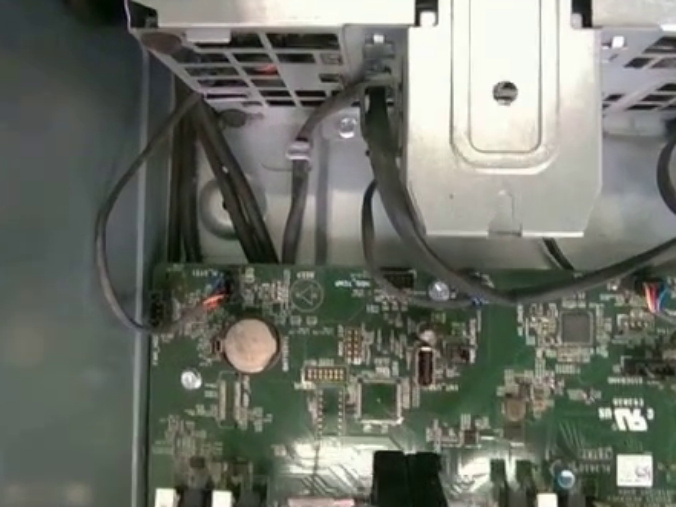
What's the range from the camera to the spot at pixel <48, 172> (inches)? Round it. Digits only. 7
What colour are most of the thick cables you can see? Dark grey or black
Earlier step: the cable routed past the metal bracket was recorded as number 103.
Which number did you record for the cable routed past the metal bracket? 103
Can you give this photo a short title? Circuit board and cables inside a chassis
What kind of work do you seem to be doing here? Working inside an electronic device
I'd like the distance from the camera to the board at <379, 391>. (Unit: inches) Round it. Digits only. 9
